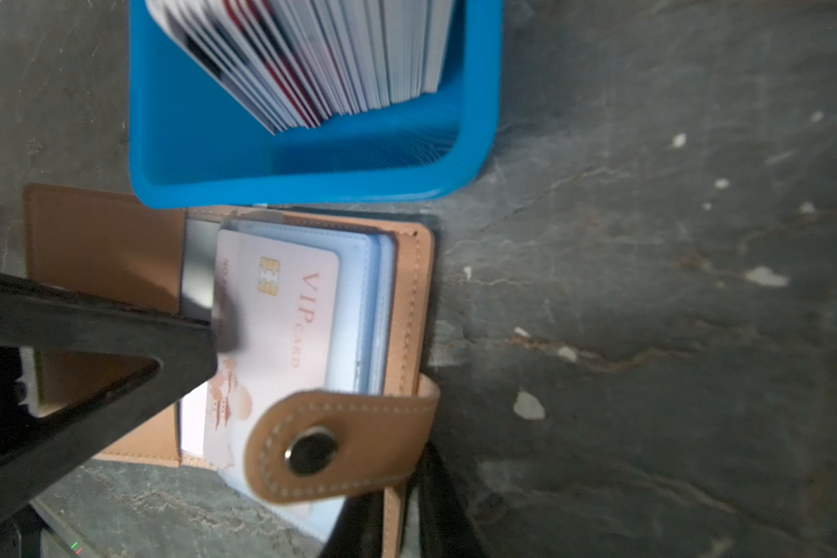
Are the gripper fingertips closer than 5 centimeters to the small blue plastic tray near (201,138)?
No.
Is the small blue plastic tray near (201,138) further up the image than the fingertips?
Yes.
